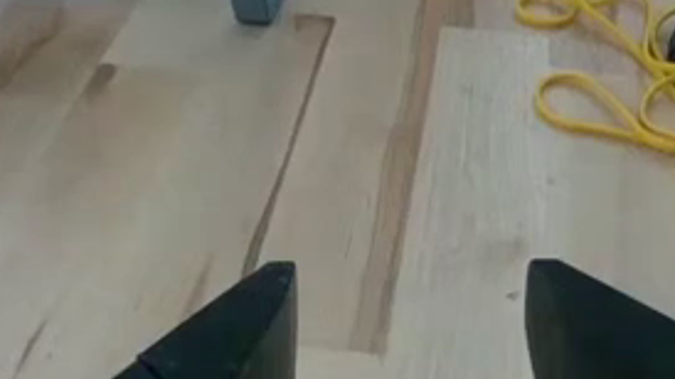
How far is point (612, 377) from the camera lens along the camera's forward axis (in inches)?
3.18

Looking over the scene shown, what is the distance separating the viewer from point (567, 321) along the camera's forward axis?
0.298 feet

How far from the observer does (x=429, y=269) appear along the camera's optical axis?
0.245 metres

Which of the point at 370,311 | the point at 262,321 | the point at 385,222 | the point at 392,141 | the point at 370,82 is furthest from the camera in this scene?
the point at 370,82

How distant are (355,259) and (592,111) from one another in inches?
4.29

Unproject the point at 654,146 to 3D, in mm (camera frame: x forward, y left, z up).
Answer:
(277, -111, 15)

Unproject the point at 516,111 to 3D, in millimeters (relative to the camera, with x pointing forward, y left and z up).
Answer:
(291, -66, 29)

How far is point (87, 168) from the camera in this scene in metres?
0.279

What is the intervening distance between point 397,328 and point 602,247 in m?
0.071

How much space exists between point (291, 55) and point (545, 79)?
0.326 feet

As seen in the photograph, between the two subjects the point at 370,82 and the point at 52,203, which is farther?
the point at 370,82

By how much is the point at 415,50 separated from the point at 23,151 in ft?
0.502

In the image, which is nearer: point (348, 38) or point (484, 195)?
point (484, 195)

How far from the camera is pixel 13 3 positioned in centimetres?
34.8

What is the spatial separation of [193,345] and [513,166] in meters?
0.210

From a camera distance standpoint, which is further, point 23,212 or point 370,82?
point 370,82

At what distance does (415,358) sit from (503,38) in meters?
0.152

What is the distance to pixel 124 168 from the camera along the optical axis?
0.914 feet

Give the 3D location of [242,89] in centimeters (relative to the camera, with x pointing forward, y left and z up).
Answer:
(30.4, 3.6, 3.8)

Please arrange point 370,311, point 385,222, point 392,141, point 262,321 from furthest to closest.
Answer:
point 392,141
point 385,222
point 370,311
point 262,321

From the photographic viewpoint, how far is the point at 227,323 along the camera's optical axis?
0.084 metres

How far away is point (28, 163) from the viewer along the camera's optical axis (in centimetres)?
28.1

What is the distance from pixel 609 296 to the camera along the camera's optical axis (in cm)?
9.3
